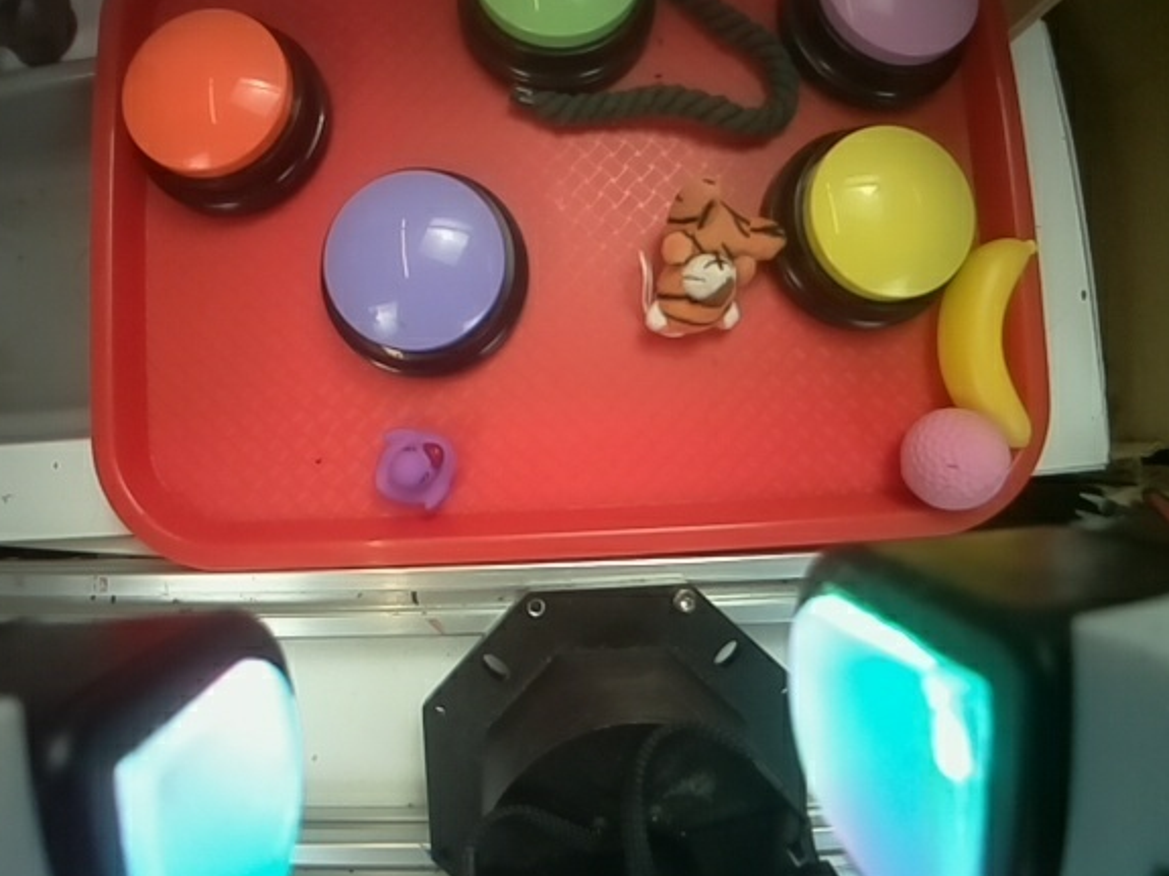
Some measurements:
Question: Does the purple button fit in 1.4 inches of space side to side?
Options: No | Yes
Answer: No

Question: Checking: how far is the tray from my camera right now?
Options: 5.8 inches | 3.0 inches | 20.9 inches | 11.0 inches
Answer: 11.0 inches

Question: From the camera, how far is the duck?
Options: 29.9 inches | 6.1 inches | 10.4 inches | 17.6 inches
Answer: 10.4 inches

